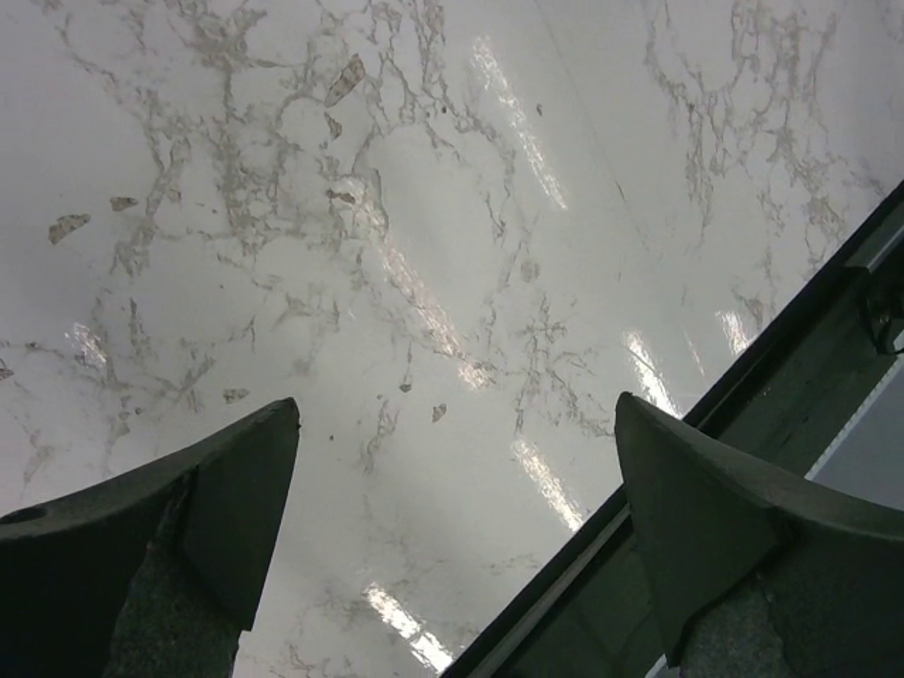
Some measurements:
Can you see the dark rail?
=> Yes.
